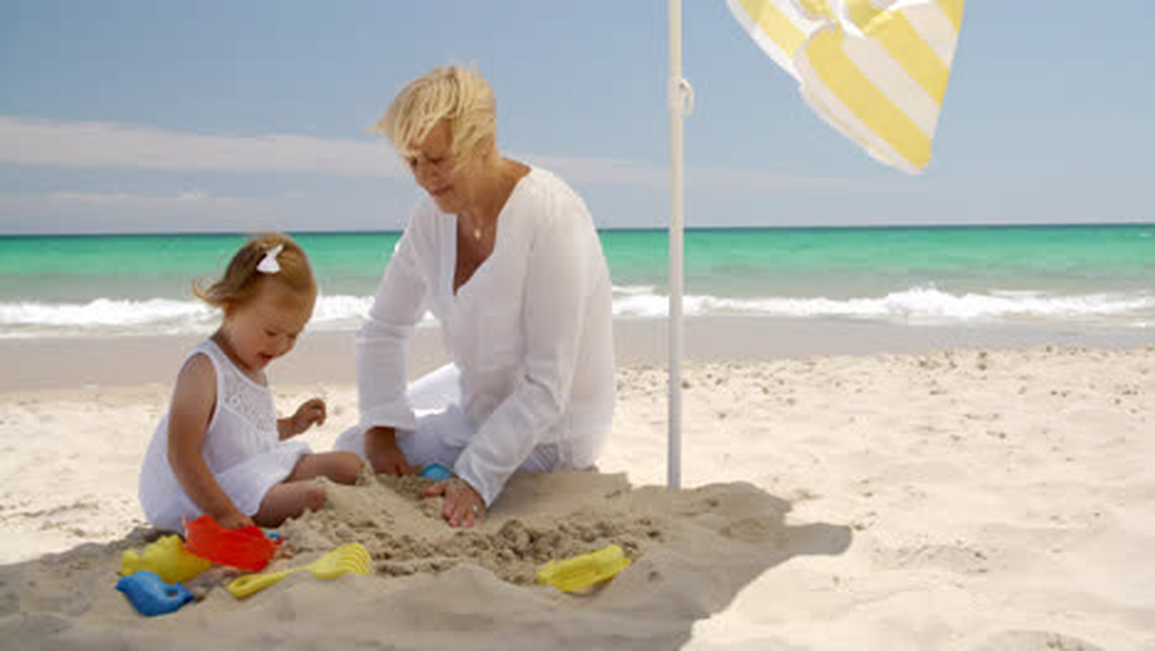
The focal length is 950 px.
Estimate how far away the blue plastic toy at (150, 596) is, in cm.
231.6
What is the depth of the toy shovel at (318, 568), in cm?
232.2
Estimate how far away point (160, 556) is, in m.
2.539
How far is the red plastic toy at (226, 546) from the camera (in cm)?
251.2
